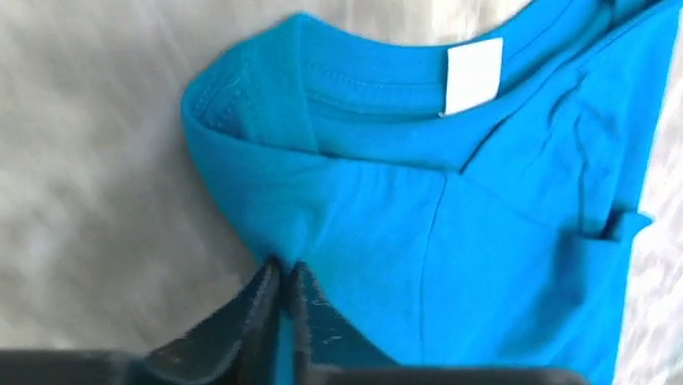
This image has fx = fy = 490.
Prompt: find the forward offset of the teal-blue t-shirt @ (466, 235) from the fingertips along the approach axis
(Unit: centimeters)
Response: 4.4 centimeters

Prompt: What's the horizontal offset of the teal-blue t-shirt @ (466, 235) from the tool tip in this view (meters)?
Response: right: 0.074 meters

